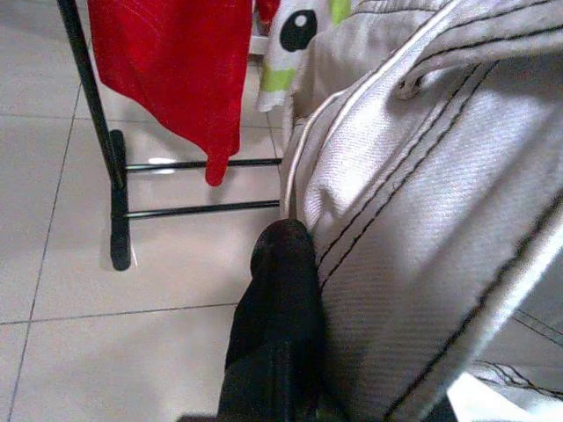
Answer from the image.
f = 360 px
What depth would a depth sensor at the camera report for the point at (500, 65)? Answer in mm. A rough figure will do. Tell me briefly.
64 mm from the camera.

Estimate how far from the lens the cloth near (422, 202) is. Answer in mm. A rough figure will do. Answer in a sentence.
It's 62 mm away.

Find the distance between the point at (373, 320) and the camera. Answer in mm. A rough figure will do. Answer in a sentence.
Its depth is about 61 mm.

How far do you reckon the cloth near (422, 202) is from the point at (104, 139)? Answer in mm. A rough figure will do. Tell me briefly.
Around 785 mm, point to point.

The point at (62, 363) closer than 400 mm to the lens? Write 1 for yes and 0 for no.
0

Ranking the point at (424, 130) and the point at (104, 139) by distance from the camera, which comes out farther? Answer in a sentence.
The point at (104, 139) sits farther back.

